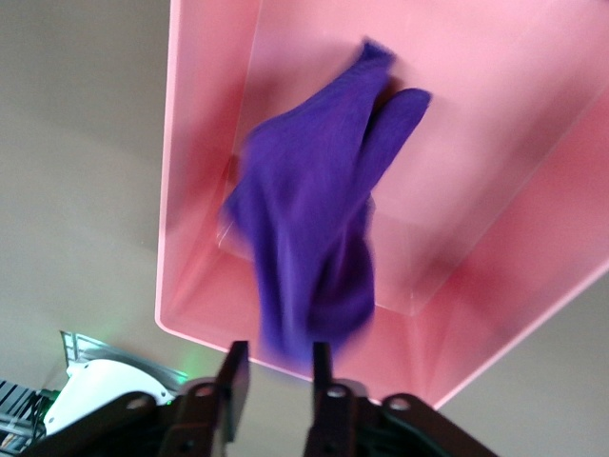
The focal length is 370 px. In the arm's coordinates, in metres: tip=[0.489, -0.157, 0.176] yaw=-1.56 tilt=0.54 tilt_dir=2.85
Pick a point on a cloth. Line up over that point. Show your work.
Cloth: at (314, 238)
Going straight down, the gripper lands at: (301, 284)
Offset right in the picture: about 0.005 m
Offset up in the picture: about 0.021 m
Picture right, in the arm's axes = (cos(yaw), sin(yaw)) = (cos(-1.56), sin(-1.56)) = (0.011, -1.000)
Picture up, in the arm's axes = (-sin(yaw), cos(yaw)) = (1.000, 0.011)
Move = offset right * picture right + offset up * picture up = 0.005 * (0.011, -1.000) + 0.021 * (1.000, 0.011) = (0.021, -0.005) m
New position = tip + move = (0.489, -0.157) + (0.021, -0.005) = (0.510, -0.162) m
Distance to move = sqrt(0.021^2 + (-0.005)^2) = 0.022 m
Already lined up (within 0.02 m)? 0.022 >= 0.02, so no
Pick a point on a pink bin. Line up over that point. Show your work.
Pink bin: at (476, 114)
Going straight down, the gripper lands at: (301, 284)
Offset right in the picture: about 0.103 m
Offset up in the picture: about 0.060 m
Picture right, in the arm's axes = (cos(yaw), sin(yaw)) = (cos(-1.56), sin(-1.56)) = (0.011, -1.000)
Picture up, in the arm's axes = (-sin(yaw), cos(yaw)) = (1.000, 0.011)
Move = offset right * picture right + offset up * picture up = 0.103 * (0.011, -1.000) + 0.060 * (1.000, 0.011) = (0.061, -0.102) m
New position = tip + move = (0.489, -0.157) + (0.061, -0.102) = (0.550, -0.259) m
Distance to move = sqrt(0.061^2 + (-0.102)^2) = 0.119 m
Already lined up (within 0.02 m)? 0.119 >= 0.02, so no
